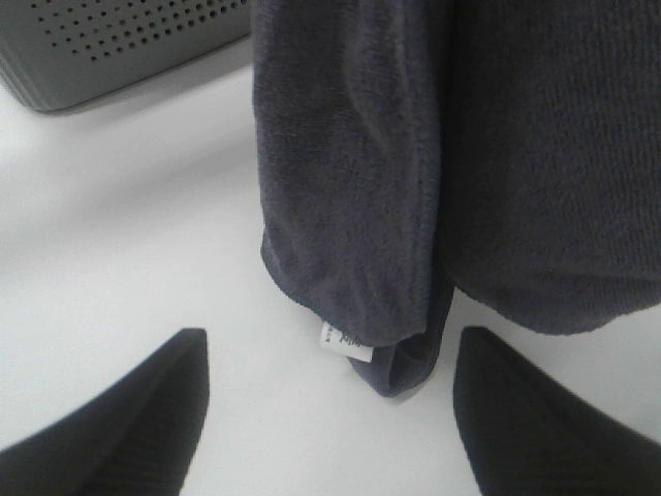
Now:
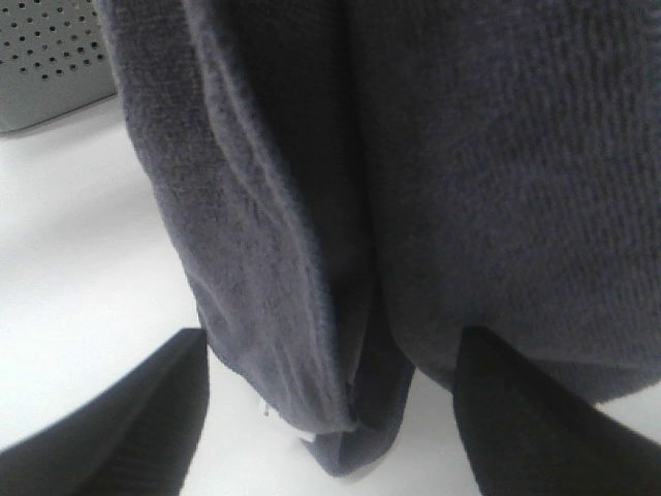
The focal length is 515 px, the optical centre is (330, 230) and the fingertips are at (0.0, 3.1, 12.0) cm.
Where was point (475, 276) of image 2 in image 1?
[538, 194]
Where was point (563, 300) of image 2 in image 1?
[606, 215]
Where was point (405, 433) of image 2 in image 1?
[441, 364]
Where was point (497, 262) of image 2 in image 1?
[558, 181]
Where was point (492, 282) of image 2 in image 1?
[551, 199]
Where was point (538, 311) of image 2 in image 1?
[584, 225]
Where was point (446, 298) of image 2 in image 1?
[510, 216]
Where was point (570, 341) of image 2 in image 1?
[608, 253]
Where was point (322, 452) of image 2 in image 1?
[374, 373]
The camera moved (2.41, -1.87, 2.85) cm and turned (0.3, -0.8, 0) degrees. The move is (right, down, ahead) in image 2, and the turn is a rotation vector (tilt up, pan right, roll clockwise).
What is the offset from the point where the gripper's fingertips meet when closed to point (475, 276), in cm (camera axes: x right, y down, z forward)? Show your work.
Same point in image 1: (538, 194)
Lens distortion: small
With the camera's turn undone = (538, 194) rotated by (-0.3, 0.8, 0) degrees = (546, 197)
Disparity in y = 197 - 276 = -79 px
Pixels from centre = 197 - 230 = -33 px
Depth = (focal length * move down - pixels from centre * move ahead) / disparity = (515 * (-1.87) - (-33) * 2.85) / (-79) = (-963.05 - (-94.05)) / (-79) = -869 / (-79) = 11.0 cm
Right of the camera = (x - centre x) * depth / focal length = (475 - 330) * 11.0 / 515 = 3.1 cm
Down from the camera = (y - centre y) * depth / focal length = (276 - 230) * 11.0 / 515 = 1.0 cm
From the fingertips = (right, down, depth) - fingertips = (3.1, 1.0, 11.0) - (0.0, 3.1, 12.0) = (3.1, -2.1, -1.0) cm
Between the fingers? no
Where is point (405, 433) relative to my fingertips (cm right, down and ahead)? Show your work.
Same point in image 1: (441, 364)
Lens distortion: small
With the camera's turn undone = (441, 364) rotated by (-0.3, 0.8, 0) degrees = (449, 367)
Disparity in y = 367 - 433 = -66 px
Pixels from centre = 367 - 230 = 137 px
Depth = (focal length * move down - pixels from centre * move ahead) / disparity = (515 * (-1.87) - 137 * 2.85) / (-66) = (-963.05 - 390.45) / (-66) = -1353.5 / (-66) = 20.5 cm
Right of the camera = (x - centre x) * depth / focal length = (405 - 330) * 20.5 / 515 = 3.0 cm
Down from the camera = (y - centre y) * depth / focal length = (433 - 230) * 20.5 / 515 = 8.1 cm
From the fingertips = (right, down, depth) - fingertips = (3.0, 8.1, 20.5) - (0.0, 3.1, 12.0) = (3.0, 5.0, 8.5) cm
Between the fingers? no
